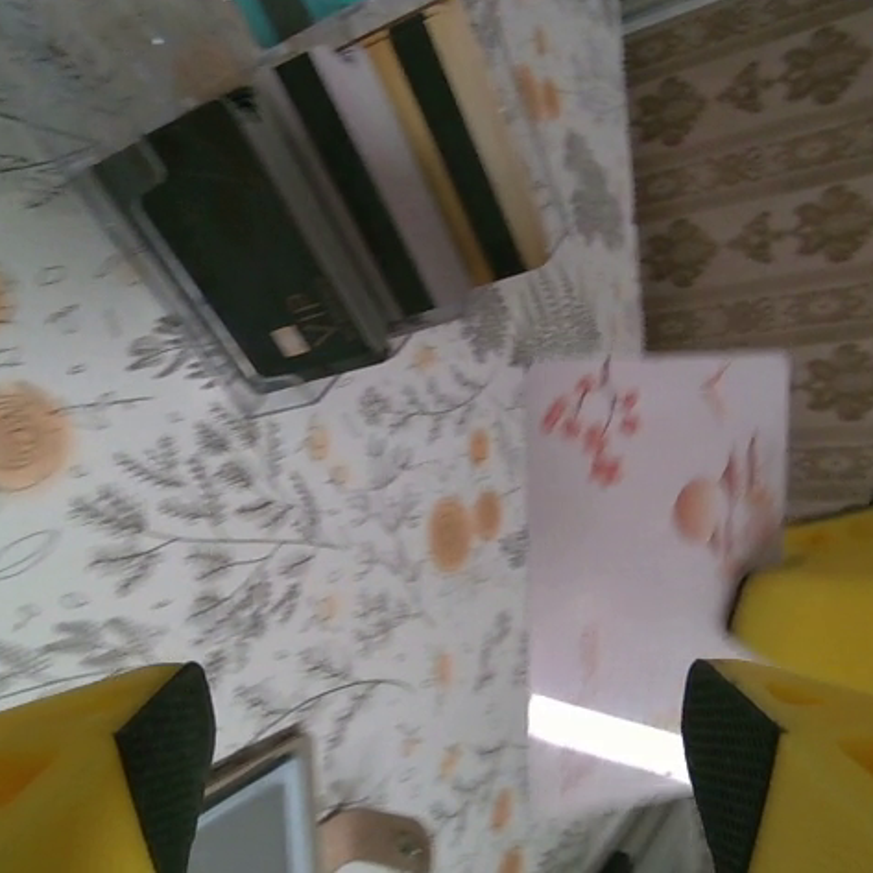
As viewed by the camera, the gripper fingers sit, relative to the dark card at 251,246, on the right.
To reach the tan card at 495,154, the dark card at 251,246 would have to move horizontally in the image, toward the right.
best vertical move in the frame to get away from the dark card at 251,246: down
